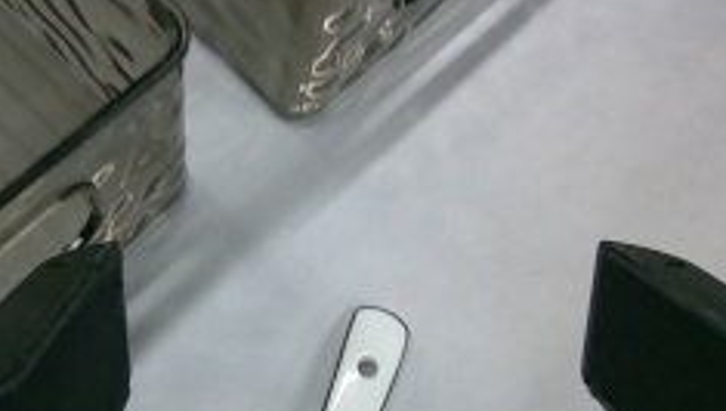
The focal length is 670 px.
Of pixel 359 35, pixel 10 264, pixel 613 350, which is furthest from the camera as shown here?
pixel 359 35

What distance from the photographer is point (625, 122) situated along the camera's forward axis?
24.2cm

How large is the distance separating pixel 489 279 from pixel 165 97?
0.386 ft

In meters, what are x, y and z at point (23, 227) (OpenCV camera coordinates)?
(-0.066, 0.004, 0.126)

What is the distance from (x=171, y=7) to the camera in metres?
0.133

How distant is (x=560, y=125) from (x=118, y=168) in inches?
6.03

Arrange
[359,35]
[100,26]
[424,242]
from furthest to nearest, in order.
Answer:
[424,242] → [359,35] → [100,26]

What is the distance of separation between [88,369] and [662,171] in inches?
8.30

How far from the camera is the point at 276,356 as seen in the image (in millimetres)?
189

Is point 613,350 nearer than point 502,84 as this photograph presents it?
Yes

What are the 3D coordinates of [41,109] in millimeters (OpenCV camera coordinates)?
(-98, -29, 198)

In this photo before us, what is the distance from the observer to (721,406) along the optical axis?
7.7 cm

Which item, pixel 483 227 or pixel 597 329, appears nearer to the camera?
pixel 597 329

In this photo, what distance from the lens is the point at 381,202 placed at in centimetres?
21.3

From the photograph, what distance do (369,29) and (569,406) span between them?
0.409ft

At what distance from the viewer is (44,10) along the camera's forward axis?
183 mm

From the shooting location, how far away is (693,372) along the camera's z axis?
8.1 centimetres

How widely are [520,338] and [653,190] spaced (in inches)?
2.87

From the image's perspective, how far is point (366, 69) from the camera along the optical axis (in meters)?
0.223

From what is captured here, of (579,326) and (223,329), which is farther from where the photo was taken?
(579,326)

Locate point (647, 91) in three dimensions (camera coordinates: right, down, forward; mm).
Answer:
(100, -40, 249)

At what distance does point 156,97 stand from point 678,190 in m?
0.181

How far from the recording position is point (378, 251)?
0.679 feet
